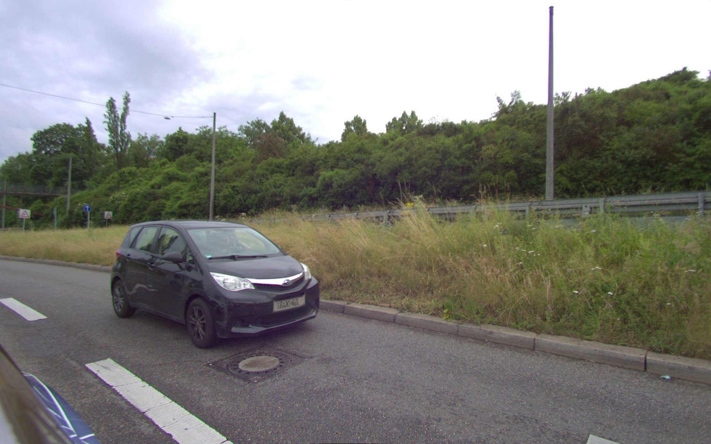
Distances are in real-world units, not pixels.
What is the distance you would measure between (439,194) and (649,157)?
1122 cm

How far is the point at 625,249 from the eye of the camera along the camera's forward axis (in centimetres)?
540

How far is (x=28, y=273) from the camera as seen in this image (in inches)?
494

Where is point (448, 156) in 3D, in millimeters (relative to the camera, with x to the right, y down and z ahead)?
(6685, -4258, 25047)

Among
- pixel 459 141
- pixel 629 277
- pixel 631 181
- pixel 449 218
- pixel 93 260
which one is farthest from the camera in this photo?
pixel 459 141

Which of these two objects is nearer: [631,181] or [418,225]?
[418,225]

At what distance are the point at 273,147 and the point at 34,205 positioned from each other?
6697 cm

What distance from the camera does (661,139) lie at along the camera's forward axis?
1754cm

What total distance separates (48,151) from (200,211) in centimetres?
6175

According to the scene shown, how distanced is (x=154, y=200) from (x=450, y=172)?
37.8 meters

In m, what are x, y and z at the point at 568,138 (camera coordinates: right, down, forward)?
(12.20, -4.44, 20.57)

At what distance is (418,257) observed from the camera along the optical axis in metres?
7.00

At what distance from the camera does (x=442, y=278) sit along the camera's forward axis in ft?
20.2

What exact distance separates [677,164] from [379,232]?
1665cm

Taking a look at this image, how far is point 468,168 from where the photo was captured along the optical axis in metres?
24.1

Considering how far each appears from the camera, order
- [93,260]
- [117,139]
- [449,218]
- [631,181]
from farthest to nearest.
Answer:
[117,139], [631,181], [93,260], [449,218]

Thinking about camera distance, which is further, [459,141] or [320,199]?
[320,199]

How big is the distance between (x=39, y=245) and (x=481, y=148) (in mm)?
23650

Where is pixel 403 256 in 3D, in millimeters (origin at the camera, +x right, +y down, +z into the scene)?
(1055, 686, 7234)

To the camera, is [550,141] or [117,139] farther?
[117,139]

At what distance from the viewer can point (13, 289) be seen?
915cm

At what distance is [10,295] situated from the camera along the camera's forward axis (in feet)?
27.2

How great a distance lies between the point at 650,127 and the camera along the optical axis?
61.9 feet
